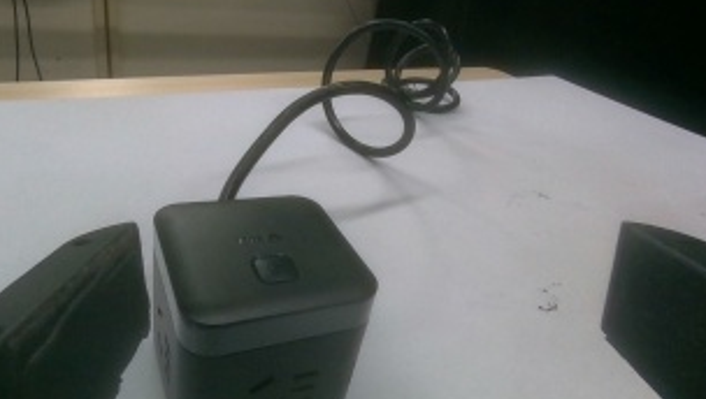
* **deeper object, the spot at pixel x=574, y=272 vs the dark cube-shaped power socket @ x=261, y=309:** spot at pixel x=574, y=272
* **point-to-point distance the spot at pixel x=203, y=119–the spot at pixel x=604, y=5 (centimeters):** 79.1
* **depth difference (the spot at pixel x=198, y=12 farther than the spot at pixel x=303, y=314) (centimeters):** 130.8
